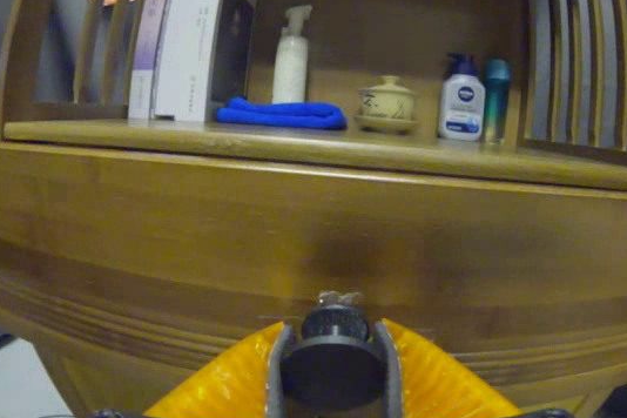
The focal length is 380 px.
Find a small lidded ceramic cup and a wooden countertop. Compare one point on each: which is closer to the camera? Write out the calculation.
Small lidded ceramic cup: pixel (388, 105), depth: about 46.2 cm
Wooden countertop: pixel (553, 162), depth: about 19.9 cm
Compare the depths: 19.9 < 46.2
Closer: wooden countertop
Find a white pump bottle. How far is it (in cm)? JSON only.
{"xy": [289, 56], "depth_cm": 48.8}
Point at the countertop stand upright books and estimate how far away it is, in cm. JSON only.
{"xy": [195, 27], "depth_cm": 36.9}
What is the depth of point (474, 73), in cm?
50.3
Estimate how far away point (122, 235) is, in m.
0.149
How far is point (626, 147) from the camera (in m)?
0.290
